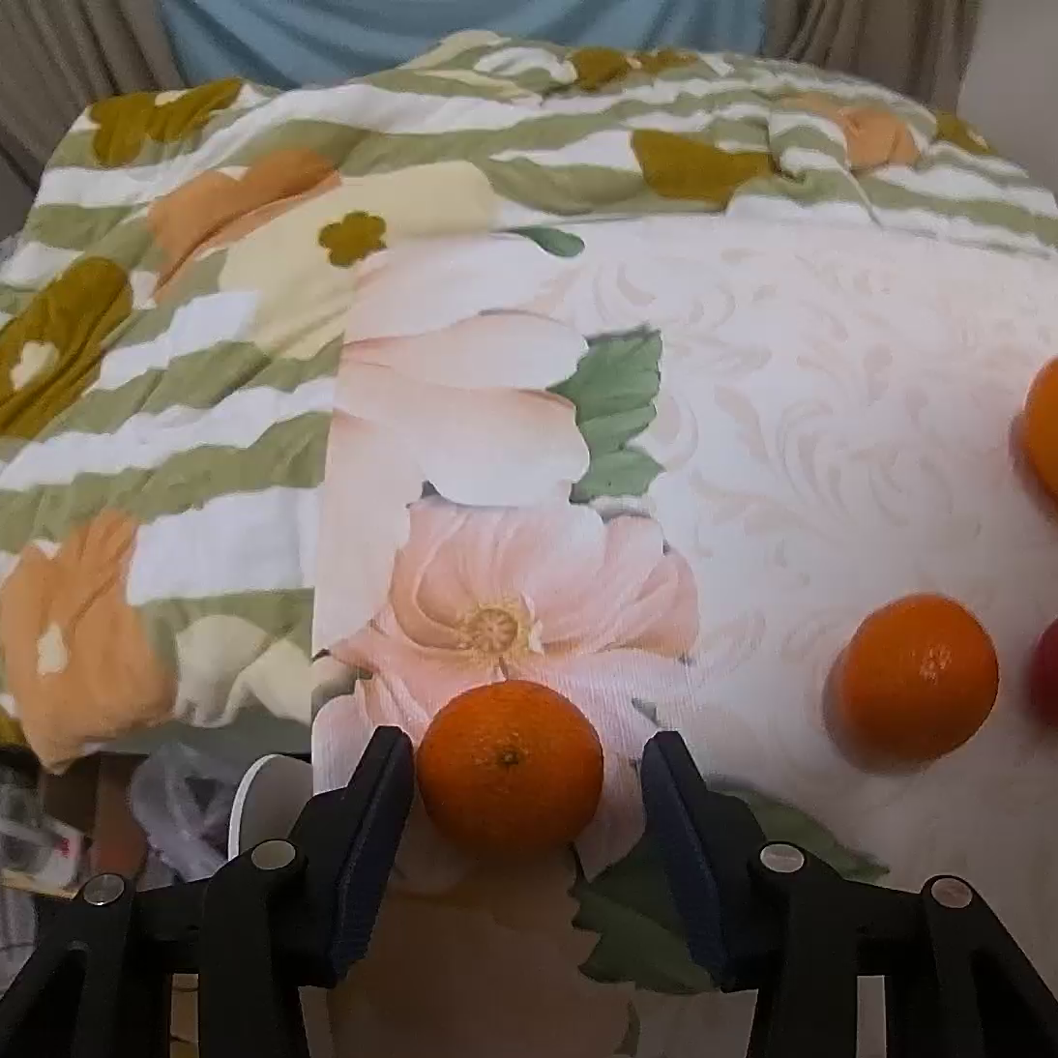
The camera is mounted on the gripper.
Operator: To back away from the pale floral-embossed cloth at 794,408, should the gripper move toward the left or right side of the image?
(A) left
(B) right
Robot: (A) left
Operator: If you stood opposite the camera facing the lens, which side is the pale floral-embossed cloth at 794,408 on, right or left?
(A) right
(B) left
Robot: (B) left
